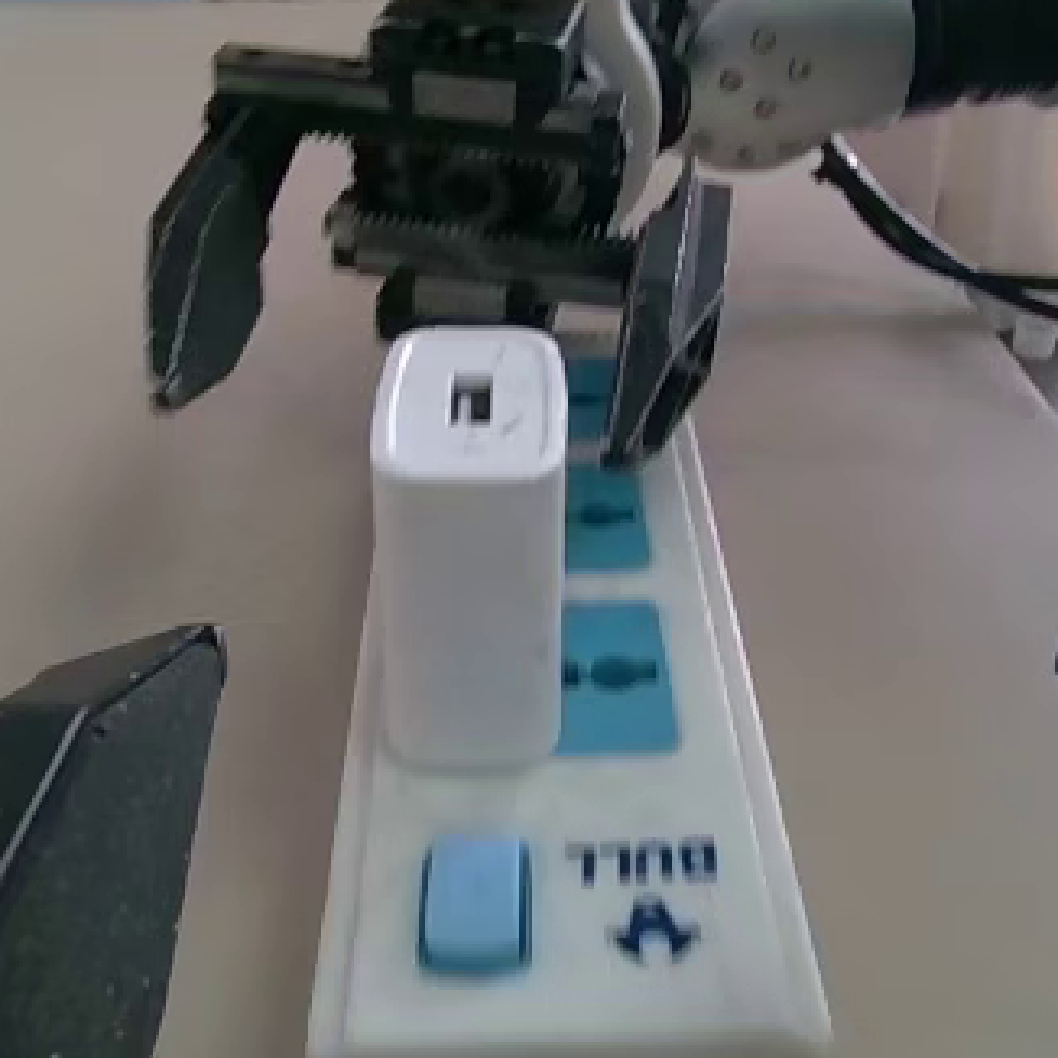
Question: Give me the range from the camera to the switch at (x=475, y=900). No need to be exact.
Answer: It's about 15 cm away.

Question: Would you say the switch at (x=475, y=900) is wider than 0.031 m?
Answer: No

